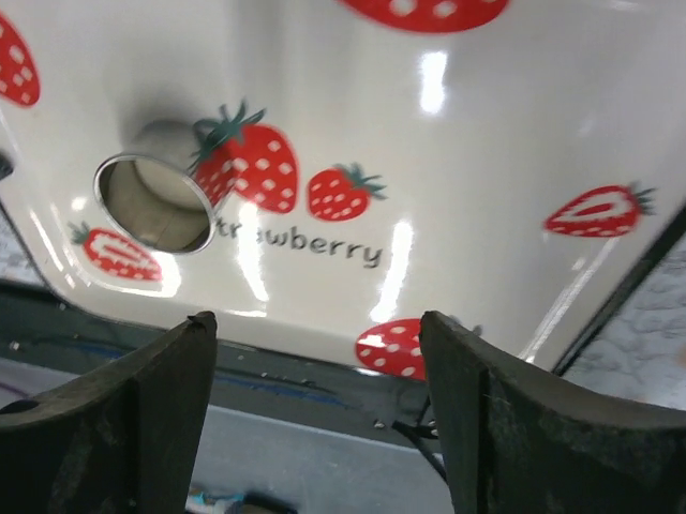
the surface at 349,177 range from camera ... 9.0 in.
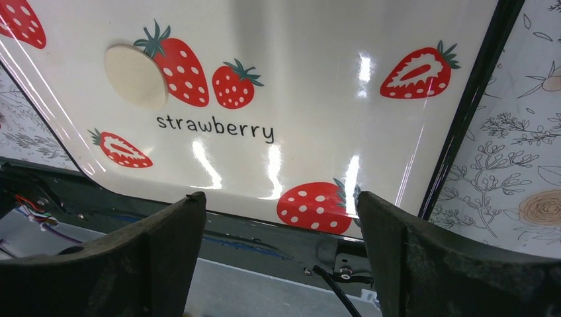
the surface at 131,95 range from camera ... 9.4 in.
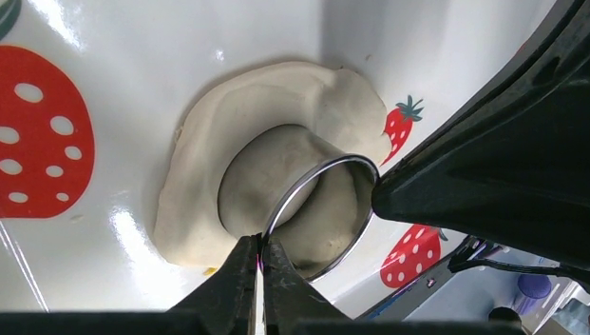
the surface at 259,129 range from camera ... 6.1 in.
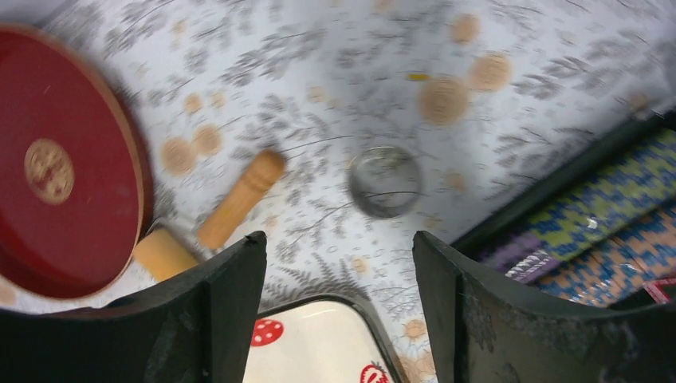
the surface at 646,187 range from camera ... 8.6 in.
